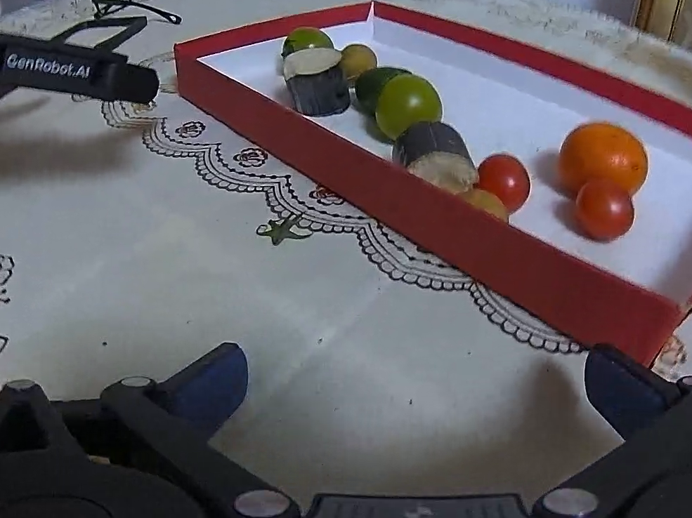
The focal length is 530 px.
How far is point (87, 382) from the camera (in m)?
0.140
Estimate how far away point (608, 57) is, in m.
0.477
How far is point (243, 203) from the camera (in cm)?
22.8
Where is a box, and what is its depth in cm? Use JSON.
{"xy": [511, 96], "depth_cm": 34.5}
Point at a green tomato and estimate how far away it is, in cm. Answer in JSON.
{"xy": [409, 99], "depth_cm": 26.2}
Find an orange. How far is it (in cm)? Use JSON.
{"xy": [596, 149], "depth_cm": 23.7}
